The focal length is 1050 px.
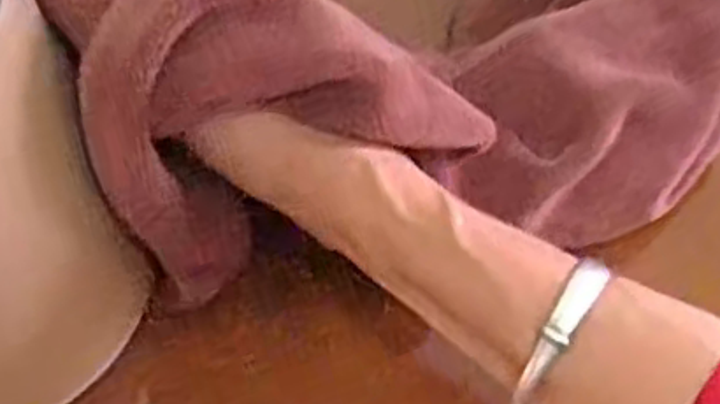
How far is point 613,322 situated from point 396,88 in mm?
89

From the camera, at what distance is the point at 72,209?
316 millimetres

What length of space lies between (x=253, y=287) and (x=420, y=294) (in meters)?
0.13

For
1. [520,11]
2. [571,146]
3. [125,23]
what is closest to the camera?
[125,23]

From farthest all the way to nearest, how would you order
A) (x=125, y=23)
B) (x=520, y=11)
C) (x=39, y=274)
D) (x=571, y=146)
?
(x=520, y=11) → (x=571, y=146) → (x=39, y=274) → (x=125, y=23)

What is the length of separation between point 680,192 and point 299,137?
170 millimetres

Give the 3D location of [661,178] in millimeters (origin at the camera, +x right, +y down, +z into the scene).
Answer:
(115, -9, 406)

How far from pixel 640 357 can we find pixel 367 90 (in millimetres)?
104

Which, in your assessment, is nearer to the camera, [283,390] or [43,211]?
[43,211]

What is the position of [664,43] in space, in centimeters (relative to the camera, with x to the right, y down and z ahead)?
(11.7, -6.1, 40.5)

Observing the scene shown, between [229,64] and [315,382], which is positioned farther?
[315,382]

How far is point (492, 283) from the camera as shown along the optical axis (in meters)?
0.30

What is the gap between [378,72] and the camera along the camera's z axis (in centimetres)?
29.7

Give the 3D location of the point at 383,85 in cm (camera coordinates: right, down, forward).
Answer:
(0.7, -3.3, 29.8)

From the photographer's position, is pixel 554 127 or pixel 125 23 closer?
pixel 125 23

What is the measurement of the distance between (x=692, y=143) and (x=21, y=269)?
248 millimetres

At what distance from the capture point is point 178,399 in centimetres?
41.7

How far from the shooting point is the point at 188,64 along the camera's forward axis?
28.5 cm

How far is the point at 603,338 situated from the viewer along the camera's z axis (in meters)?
0.29

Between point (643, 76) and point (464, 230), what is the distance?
0.473 feet

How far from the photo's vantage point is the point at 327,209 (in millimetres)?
311

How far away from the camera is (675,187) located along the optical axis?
0.41 meters

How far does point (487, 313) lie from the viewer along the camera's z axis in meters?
0.30
